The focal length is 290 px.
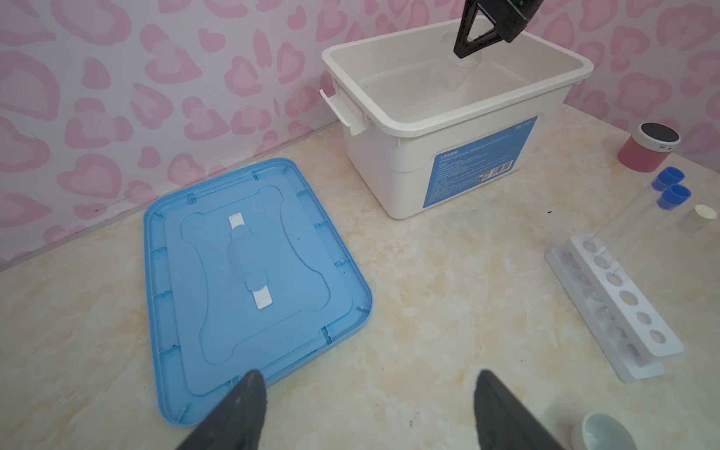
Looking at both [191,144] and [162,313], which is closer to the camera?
[162,313]

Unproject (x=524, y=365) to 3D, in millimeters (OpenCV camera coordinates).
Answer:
(184, 146, 326)

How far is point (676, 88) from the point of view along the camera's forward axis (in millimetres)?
543

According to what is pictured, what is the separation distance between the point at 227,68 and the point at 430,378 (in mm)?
516

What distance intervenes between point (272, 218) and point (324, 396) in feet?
0.82

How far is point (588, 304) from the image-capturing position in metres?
0.35

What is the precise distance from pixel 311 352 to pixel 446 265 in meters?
0.21

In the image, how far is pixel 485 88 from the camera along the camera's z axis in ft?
1.80

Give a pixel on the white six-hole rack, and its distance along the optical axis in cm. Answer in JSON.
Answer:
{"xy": [626, 303], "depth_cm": 32.4}

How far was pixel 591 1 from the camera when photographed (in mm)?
588

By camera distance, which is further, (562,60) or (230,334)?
(562,60)

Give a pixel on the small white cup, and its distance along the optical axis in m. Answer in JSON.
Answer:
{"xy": [608, 448], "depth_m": 0.263}

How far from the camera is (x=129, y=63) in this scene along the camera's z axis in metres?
0.41

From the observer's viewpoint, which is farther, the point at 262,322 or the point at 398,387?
the point at 262,322

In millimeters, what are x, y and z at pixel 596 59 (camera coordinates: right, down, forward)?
(518, -338, 623)

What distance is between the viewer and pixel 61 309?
385mm

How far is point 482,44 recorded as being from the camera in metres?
0.34

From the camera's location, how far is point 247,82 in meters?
0.51

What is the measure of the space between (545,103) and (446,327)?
31.4cm

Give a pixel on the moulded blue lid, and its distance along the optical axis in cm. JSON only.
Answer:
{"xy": [212, 275], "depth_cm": 40.2}
